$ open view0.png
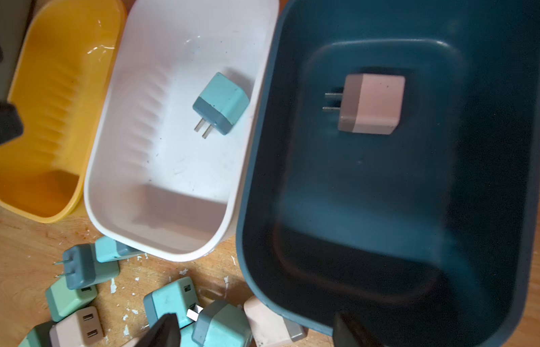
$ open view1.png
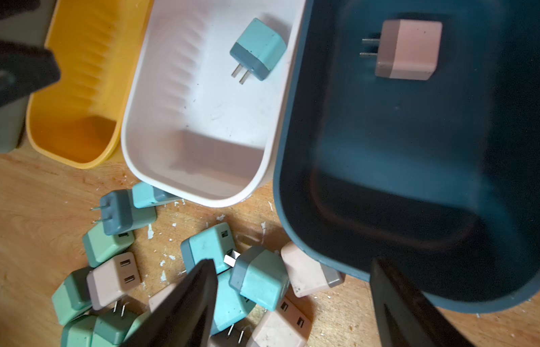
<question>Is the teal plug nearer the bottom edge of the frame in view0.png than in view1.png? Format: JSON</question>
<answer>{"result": "yes"}</answer>
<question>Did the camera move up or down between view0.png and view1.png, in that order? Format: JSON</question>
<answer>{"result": "down"}</answer>
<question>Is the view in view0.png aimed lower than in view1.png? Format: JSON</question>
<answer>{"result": "no"}</answer>
